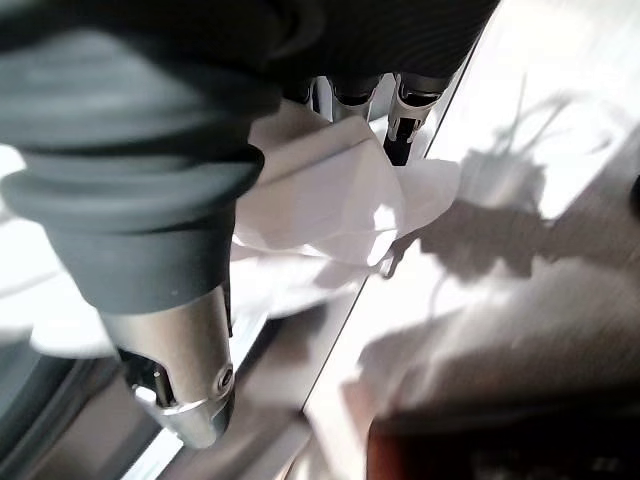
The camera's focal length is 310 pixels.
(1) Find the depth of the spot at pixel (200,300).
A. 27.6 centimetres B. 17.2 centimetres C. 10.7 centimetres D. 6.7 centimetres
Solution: D
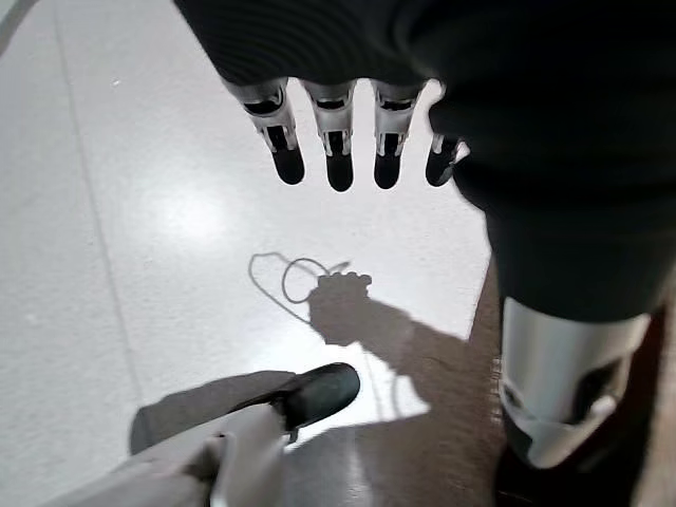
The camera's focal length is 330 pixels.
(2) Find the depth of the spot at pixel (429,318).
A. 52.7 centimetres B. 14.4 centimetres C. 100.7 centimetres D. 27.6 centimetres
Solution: A
